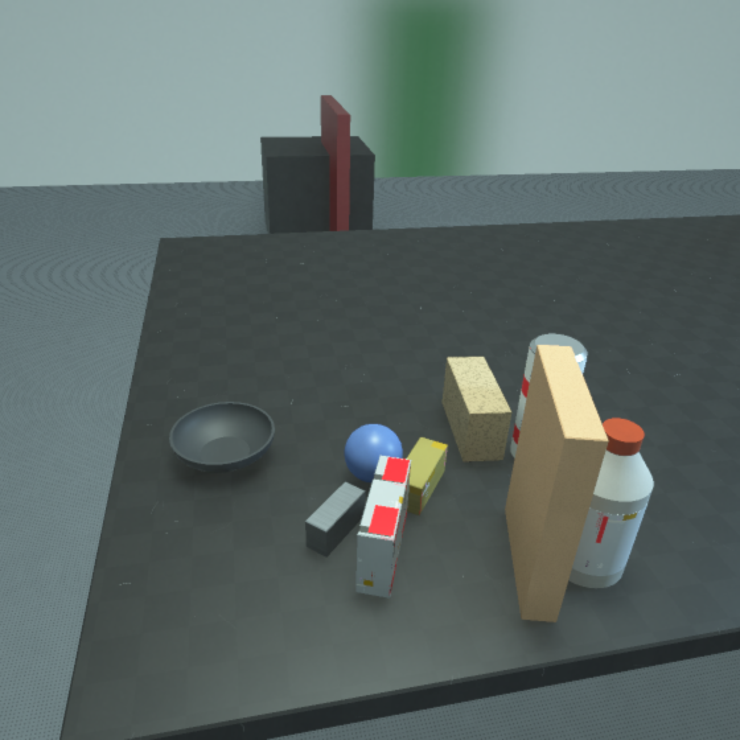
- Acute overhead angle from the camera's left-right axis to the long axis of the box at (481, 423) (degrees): 84 deg
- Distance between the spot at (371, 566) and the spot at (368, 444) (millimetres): 130 mm
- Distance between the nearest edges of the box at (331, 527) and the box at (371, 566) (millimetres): 10 mm
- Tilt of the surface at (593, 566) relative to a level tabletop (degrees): 90 deg
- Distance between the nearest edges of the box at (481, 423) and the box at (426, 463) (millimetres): 25 mm
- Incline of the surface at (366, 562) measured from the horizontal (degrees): 90 deg
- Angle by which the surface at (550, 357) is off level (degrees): 1 deg
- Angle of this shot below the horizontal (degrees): 32 deg
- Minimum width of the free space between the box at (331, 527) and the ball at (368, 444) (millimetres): 24 mm
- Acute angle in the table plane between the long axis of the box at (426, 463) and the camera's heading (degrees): 24 deg
